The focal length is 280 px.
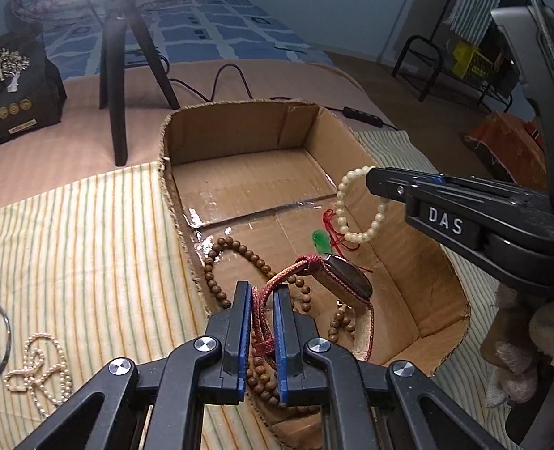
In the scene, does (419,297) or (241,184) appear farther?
(241,184)

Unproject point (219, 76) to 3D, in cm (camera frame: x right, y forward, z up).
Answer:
(-8.9, 39.3, 24.1)

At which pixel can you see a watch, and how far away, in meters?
[344, 281], 0.121 meters

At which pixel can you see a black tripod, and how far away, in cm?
(121,73), 21.0 cm

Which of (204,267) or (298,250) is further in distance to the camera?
(298,250)

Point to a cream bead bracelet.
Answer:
(341,207)

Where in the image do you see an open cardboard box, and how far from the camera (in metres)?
(416, 288), 0.216 metres

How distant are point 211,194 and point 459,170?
1303 millimetres

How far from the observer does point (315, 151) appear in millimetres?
300

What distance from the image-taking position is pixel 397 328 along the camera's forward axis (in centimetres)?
21.0

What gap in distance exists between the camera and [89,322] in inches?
6.26

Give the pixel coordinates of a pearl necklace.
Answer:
(40, 368)

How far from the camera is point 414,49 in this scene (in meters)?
1.575

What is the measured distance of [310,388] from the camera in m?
0.069

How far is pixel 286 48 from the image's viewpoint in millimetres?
577

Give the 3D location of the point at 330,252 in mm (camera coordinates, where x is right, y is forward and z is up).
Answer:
(48, 239, -24)

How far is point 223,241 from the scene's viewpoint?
0.701 ft

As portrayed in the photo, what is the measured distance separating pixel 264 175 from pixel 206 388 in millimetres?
226

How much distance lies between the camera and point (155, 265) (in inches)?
7.87

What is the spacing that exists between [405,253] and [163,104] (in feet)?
1.127

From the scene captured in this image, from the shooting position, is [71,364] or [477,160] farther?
[477,160]

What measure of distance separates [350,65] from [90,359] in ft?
6.208
